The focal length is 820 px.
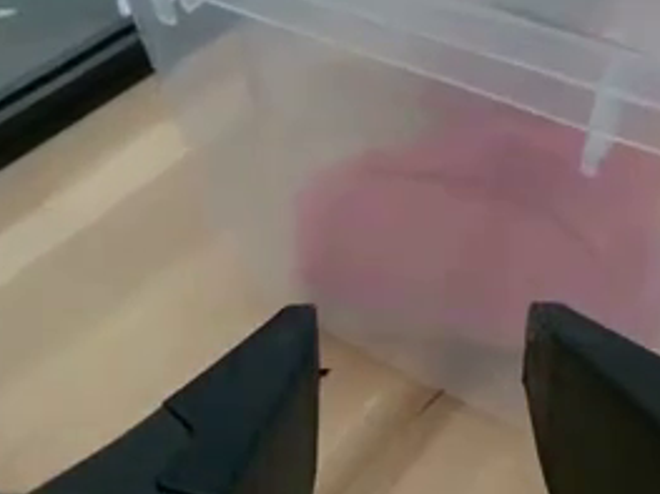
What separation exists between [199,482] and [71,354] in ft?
0.762

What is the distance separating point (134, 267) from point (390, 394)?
109mm

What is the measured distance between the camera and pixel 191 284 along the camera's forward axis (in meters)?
0.296

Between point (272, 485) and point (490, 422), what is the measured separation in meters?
0.188

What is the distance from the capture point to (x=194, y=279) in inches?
11.71

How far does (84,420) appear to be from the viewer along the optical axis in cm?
26.4

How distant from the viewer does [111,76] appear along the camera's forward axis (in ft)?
1.217

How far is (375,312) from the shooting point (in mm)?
260

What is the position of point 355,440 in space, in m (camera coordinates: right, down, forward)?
(0.008, 0.059, 0.252)

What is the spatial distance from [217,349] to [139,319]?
1.27 inches

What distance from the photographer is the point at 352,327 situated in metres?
0.270

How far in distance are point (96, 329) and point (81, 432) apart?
0.039 metres

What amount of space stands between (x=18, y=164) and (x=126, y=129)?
0.048m

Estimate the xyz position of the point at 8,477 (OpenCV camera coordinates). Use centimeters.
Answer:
(-9.9, 7.1, 25.3)

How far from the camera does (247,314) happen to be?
0.286 metres

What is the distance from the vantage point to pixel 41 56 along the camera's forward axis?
5.927ft

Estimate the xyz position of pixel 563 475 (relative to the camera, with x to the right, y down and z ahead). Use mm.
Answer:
(26, 26, 93)

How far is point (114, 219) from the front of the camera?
1.048 ft
